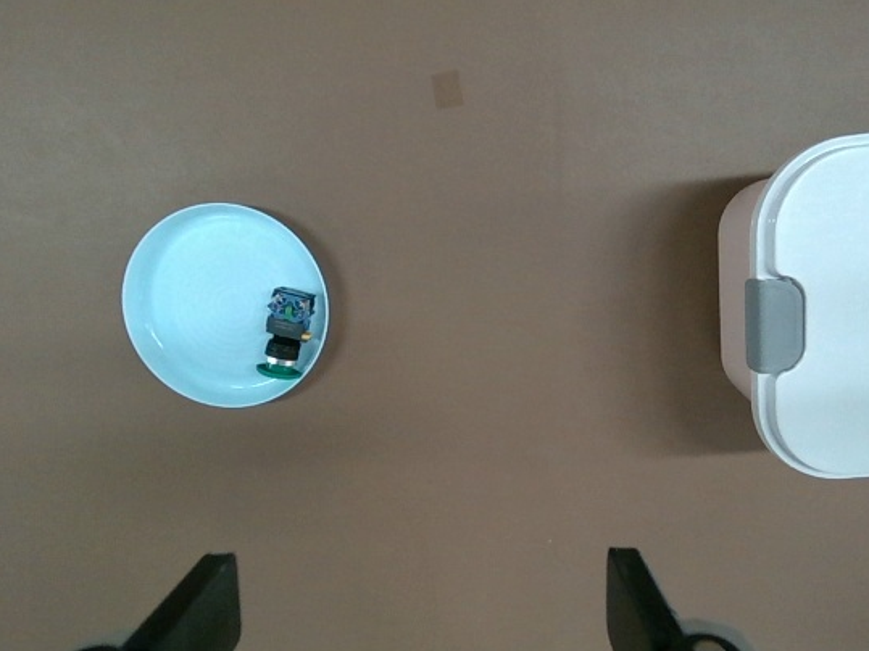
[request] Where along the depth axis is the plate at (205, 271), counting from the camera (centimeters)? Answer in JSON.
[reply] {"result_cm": 57}
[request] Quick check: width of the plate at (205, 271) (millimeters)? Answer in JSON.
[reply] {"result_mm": 184}
